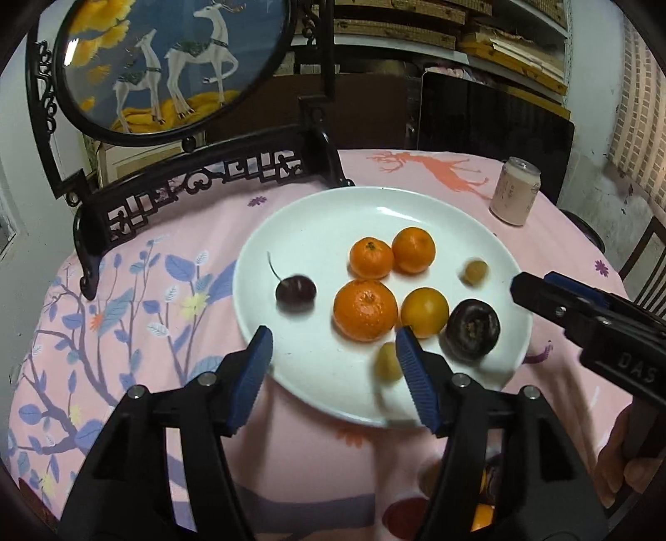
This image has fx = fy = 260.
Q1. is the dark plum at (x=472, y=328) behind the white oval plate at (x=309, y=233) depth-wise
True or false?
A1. False

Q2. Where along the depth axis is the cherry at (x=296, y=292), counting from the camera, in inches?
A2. From where the picture was taken, the cherry at (x=296, y=292) is about 7.3 in away.

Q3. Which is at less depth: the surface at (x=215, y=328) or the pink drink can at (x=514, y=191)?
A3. In the comparison between the surface at (x=215, y=328) and the pink drink can at (x=514, y=191), the closer to the camera is the surface at (x=215, y=328).

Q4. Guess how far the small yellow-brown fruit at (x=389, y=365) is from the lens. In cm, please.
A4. In this image, the depth of the small yellow-brown fruit at (x=389, y=365) is roughly 15.1 cm.

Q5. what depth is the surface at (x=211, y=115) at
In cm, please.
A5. The camera sees the surface at (x=211, y=115) at a depth of 24.4 cm.

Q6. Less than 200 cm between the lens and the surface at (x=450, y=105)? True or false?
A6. True

